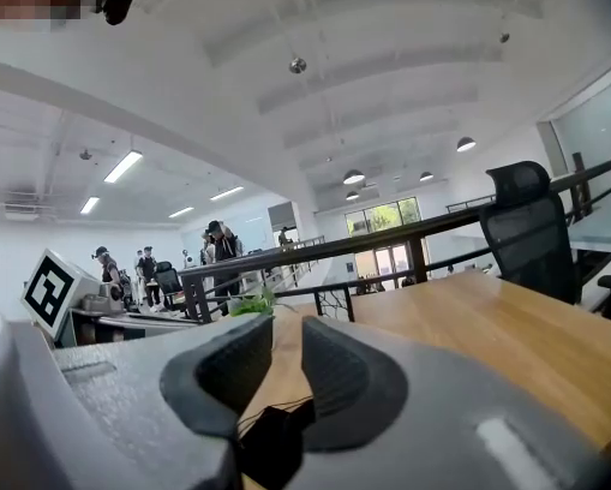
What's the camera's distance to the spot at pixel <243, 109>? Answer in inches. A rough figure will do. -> About 90 inches.
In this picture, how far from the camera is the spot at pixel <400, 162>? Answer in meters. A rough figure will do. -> About 5.72 meters.
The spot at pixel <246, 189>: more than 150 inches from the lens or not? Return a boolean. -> True
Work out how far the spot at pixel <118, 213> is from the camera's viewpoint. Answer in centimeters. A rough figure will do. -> About 370 centimeters.
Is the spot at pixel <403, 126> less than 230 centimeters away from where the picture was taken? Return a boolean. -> False
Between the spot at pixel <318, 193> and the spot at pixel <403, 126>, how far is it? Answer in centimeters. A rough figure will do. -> About 353 centimeters.
